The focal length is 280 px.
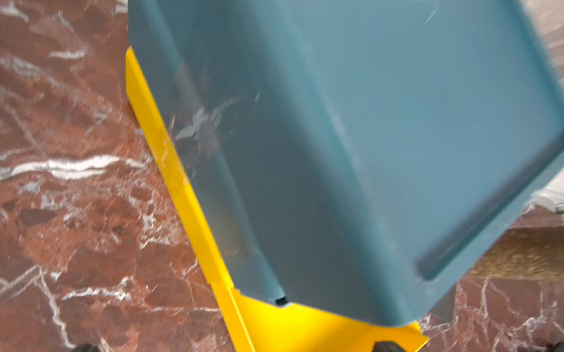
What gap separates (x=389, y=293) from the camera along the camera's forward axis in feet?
0.310

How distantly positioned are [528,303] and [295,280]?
62.5 cm

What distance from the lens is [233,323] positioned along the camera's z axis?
248 mm

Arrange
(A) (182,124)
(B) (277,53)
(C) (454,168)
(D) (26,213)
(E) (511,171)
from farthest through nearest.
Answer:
(D) (26,213) > (A) (182,124) > (E) (511,171) > (C) (454,168) > (B) (277,53)

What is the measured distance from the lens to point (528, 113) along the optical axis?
0.579ft

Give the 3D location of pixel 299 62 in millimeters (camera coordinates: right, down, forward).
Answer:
(5, -34, 97)

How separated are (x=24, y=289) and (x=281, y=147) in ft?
0.825

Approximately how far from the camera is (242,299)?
0.949 feet

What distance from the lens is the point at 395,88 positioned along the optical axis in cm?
12.1

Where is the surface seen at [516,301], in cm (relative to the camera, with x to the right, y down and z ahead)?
(39.6, 20.6, 54.7)

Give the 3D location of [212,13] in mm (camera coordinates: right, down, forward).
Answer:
(-29, -60, 113)

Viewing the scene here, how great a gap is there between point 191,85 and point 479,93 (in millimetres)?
142

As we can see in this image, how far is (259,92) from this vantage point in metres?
0.107

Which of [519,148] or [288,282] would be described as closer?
[288,282]

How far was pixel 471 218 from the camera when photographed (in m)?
0.128

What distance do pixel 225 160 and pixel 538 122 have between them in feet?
0.555

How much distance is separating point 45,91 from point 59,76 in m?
0.020

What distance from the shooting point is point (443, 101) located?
0.452ft

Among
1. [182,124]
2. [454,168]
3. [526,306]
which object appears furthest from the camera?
[526,306]

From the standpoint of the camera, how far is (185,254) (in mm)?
272

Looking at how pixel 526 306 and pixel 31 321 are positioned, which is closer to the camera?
pixel 31 321

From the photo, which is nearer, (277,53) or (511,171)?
(277,53)

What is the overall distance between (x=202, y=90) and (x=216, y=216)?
0.263ft
